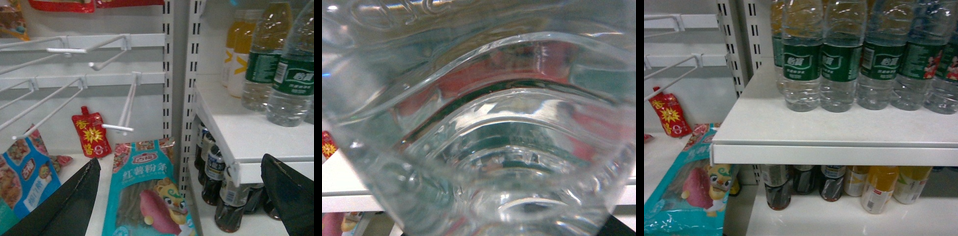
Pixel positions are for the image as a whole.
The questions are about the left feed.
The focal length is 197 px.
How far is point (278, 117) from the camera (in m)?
0.349
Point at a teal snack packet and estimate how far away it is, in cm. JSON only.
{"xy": [142, 196], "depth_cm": 45.5}
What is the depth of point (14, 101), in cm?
45.2
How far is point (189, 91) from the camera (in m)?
0.592
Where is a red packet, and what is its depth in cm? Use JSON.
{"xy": [91, 135], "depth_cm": 62.0}
